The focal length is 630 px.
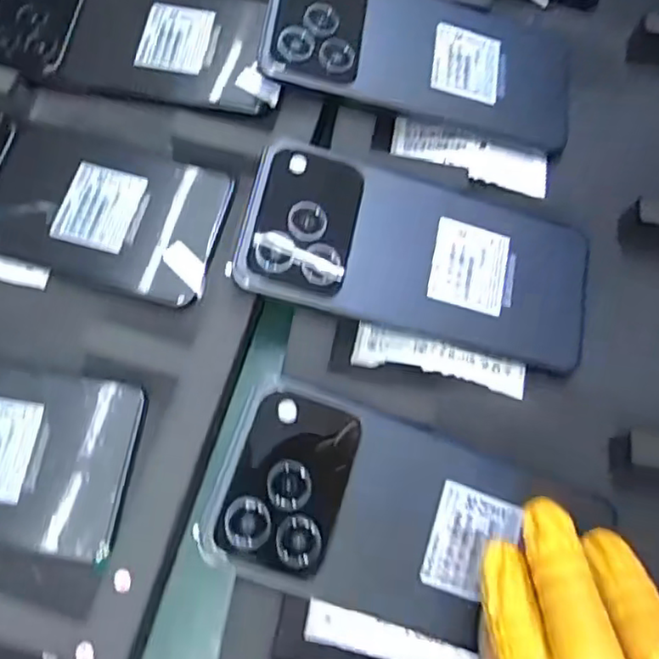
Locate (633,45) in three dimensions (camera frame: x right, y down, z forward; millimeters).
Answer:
(170, -159, 360)

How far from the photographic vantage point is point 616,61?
14.14 inches

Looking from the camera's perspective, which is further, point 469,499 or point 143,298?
point 143,298

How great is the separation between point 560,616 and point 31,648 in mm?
190

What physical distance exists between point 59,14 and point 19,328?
0.18 meters

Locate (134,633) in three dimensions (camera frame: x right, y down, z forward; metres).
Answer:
(-0.075, 0.117, 0.240)

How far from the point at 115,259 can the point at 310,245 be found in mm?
97

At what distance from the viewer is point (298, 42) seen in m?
0.31

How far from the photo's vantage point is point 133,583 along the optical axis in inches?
9.58

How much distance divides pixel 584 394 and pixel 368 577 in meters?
0.13

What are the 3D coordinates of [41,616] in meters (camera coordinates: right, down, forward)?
(-0.111, 0.110, 0.239)

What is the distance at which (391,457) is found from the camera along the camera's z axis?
25.9 cm

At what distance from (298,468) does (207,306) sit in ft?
0.27

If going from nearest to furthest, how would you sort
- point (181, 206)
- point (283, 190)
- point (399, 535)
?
point (399, 535) < point (283, 190) < point (181, 206)

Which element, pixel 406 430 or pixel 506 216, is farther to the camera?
pixel 506 216

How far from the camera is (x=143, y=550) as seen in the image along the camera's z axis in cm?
24.9

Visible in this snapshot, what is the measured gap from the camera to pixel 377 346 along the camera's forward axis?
298 millimetres

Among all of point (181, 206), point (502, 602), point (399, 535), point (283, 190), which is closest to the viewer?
point (502, 602)

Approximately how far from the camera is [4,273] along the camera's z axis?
30.6 centimetres

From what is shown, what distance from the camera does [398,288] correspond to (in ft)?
0.93

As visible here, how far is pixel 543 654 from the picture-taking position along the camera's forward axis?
19.6 centimetres

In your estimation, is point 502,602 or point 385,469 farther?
point 385,469

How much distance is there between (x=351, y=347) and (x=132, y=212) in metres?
0.13
